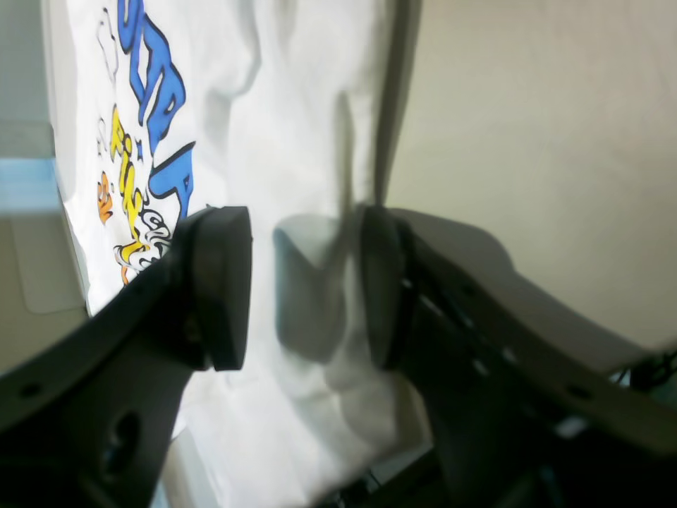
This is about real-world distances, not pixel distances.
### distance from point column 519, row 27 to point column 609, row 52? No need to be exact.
Roughly 18 mm

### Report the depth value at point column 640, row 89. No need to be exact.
Roughly 69 mm

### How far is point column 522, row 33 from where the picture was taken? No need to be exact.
Roughly 79 mm

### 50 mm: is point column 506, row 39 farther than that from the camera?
Yes

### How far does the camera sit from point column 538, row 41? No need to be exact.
Roughly 78 mm

